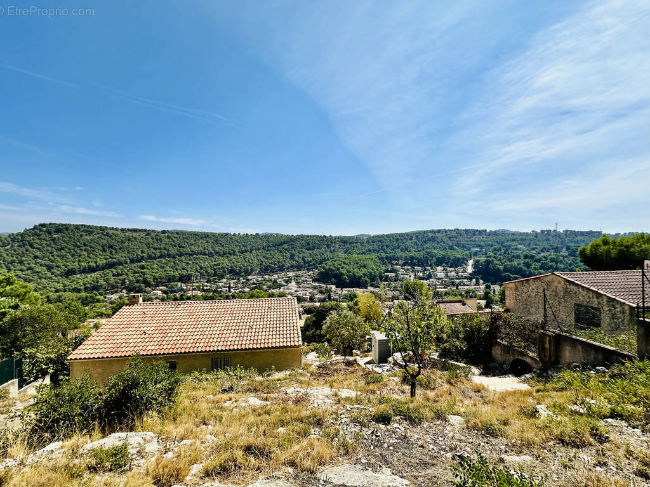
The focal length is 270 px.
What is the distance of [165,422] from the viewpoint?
20.8 ft

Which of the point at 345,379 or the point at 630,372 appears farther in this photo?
the point at 345,379

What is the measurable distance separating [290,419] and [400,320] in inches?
206

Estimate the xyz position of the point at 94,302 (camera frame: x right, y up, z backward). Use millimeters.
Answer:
(-53799, -13912, -63242)

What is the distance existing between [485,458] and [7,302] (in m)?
30.7

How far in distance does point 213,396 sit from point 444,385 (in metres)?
8.19

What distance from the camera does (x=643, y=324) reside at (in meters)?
8.39

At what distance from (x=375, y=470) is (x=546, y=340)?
1203 cm

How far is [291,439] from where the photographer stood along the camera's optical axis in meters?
5.34

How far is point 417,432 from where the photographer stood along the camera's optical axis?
595 cm

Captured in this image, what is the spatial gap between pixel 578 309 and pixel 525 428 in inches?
466

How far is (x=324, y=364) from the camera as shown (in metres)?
15.4

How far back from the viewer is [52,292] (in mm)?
62300

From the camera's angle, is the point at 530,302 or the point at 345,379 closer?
the point at 345,379

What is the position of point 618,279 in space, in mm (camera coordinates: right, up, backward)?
(14746, -1882, -13927)

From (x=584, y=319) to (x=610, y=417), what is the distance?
33.8 ft

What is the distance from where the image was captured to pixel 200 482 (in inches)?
162

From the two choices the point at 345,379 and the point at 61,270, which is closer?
the point at 345,379

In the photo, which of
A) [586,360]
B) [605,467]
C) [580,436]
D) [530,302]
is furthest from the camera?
[530,302]

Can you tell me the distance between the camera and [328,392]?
907 cm

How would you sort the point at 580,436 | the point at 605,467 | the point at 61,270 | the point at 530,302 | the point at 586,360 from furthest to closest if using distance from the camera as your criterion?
the point at 61,270, the point at 530,302, the point at 586,360, the point at 580,436, the point at 605,467

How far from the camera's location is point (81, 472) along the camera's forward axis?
4.04m

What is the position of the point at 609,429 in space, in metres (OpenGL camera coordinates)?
(5.21, -3.44, -5.08)
